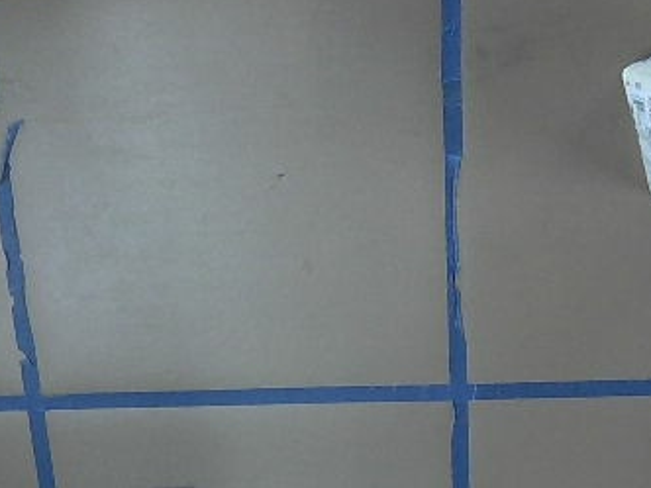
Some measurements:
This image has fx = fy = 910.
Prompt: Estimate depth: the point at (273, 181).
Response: Approx. 0.49m

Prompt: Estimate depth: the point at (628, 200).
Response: Approx. 0.47m

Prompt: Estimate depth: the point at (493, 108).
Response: Approx. 0.47m

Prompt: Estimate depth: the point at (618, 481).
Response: Approx. 0.53m

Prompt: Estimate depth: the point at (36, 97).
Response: Approx. 0.49m

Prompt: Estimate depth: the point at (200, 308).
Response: Approx. 0.52m

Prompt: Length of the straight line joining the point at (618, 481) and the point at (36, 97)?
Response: Approx. 0.39m

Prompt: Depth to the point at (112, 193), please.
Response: Approx. 0.50m

